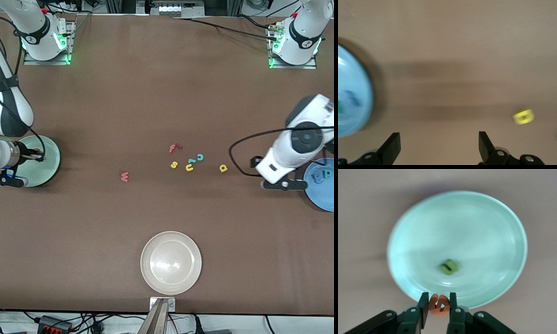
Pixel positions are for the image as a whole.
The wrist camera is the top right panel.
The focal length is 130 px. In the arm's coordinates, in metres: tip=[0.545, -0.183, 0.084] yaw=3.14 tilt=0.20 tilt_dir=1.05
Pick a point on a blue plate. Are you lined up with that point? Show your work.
Blue plate: pixel (351, 99)
Where the gripper would land: (447, 103)
Gap right in the picture ~ -0.195 m
Gap up in the picture ~ 0.007 m
Picture right, in the arm's axes = (cos(yaw), sin(yaw)) = (cos(3.14), sin(3.14)) = (-1.000, 0.002)
Picture up, in the arm's axes = (-sin(yaw), cos(yaw)) = (-0.002, -1.000)
Move = gap right * picture right + gap up * picture up = -0.195 * (-1.000, 0.002) + 0.007 * (-0.002, -1.000) = (0.195, -0.007) m
New position = tip + move = (0.545, -0.183) + (0.195, -0.007) = (0.740, -0.190) m
Distance to move = sqrt(0.195**2 + (-0.007)**2) = 0.195 m
Lined up (within 0.02 m)? 0.195 >= 0.02, so no
